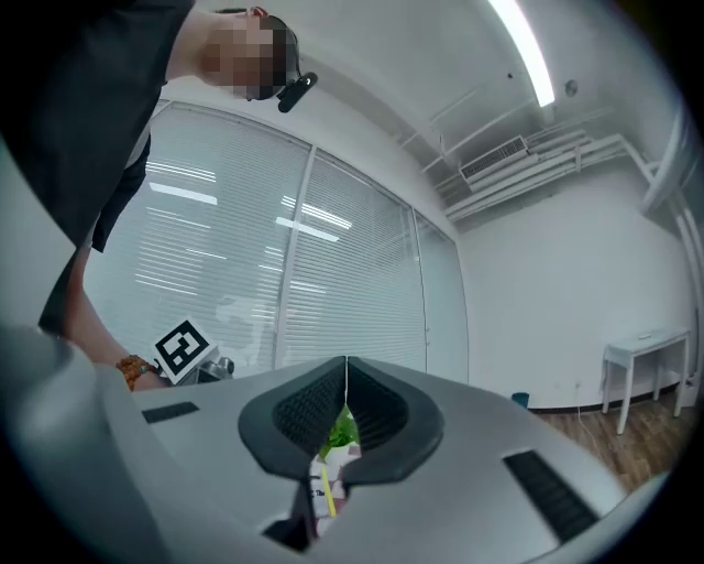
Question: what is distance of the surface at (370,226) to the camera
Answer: 1146 millimeters

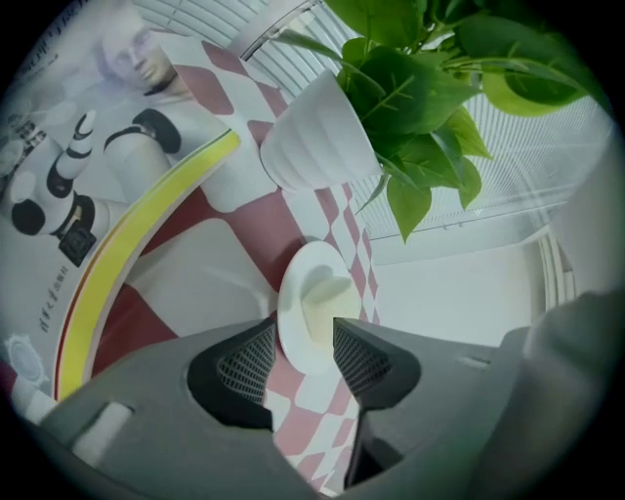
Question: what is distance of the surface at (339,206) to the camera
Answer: 284 millimeters

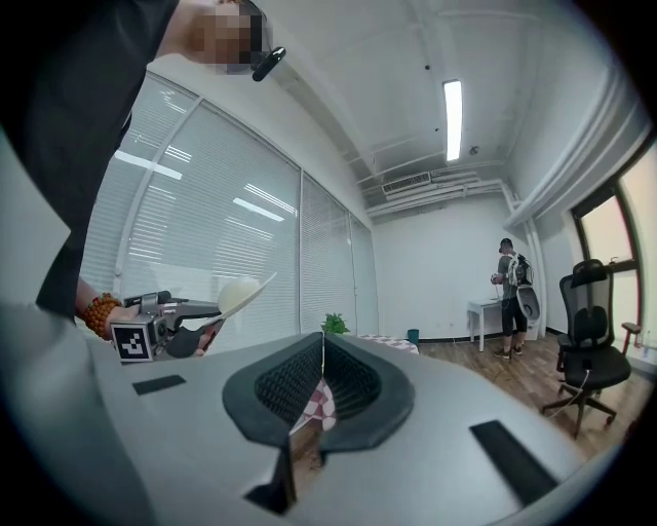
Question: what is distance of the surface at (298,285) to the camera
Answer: 1224 millimeters

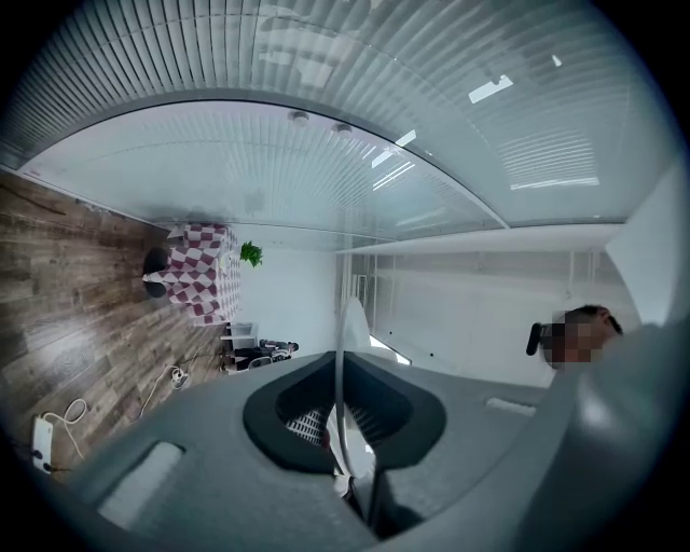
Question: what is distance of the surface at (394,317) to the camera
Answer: 3339 millimeters

